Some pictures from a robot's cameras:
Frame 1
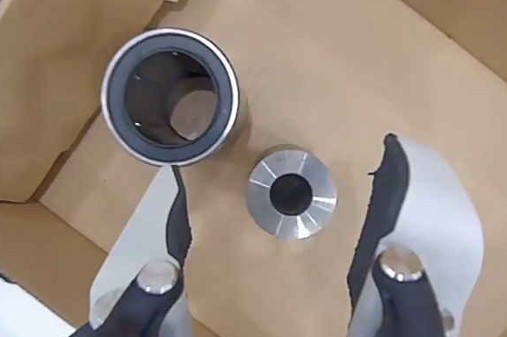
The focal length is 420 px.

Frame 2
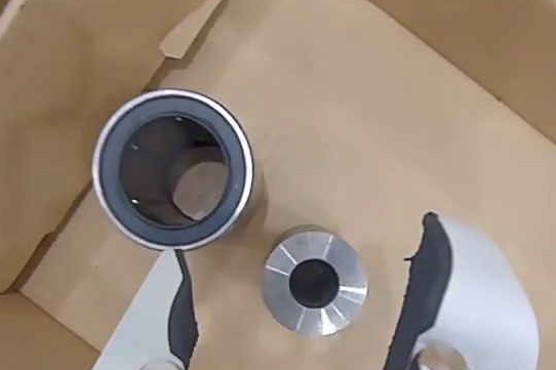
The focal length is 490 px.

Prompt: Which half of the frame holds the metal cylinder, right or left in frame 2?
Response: left

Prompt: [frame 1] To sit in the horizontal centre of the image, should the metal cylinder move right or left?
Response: right

